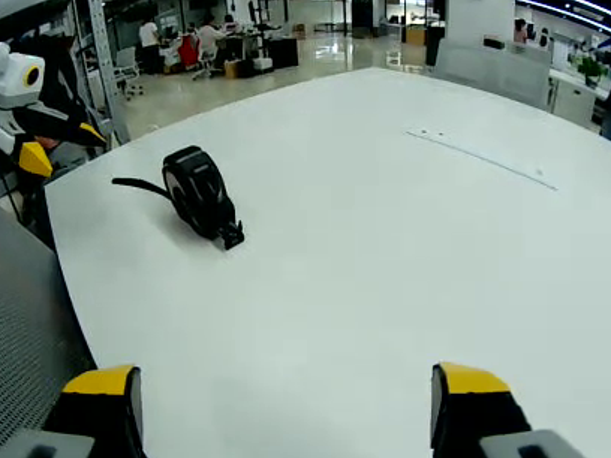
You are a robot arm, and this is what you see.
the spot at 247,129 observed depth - 0.576 m
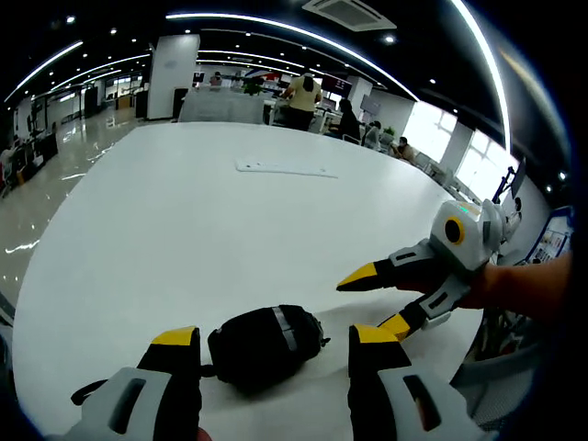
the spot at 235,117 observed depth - 0.913 m
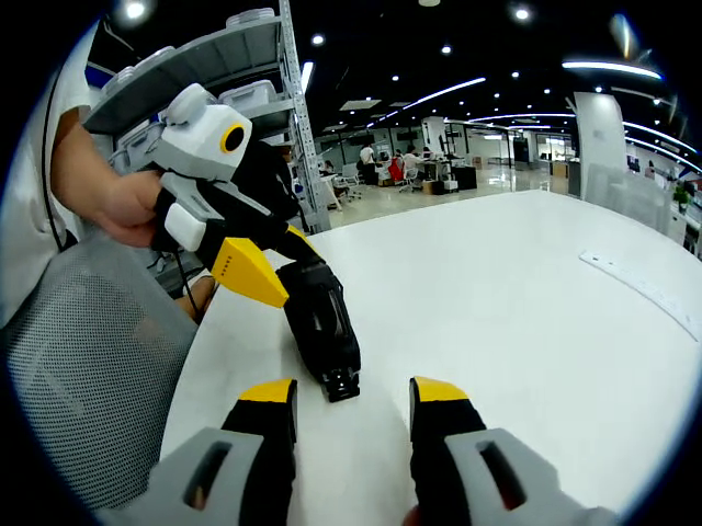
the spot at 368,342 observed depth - 0.208 m
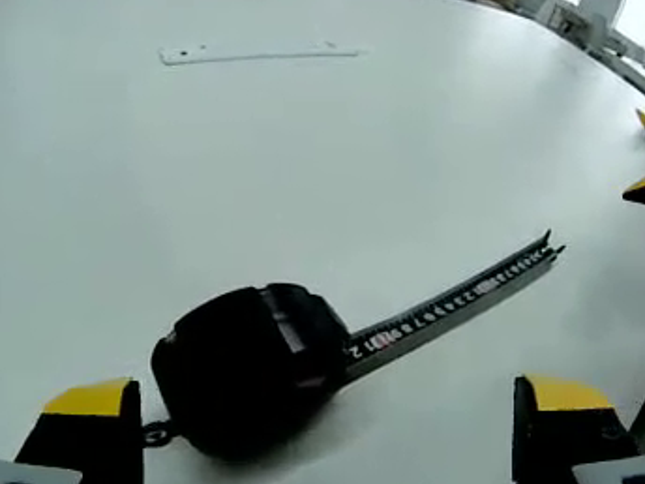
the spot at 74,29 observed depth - 0.449 m
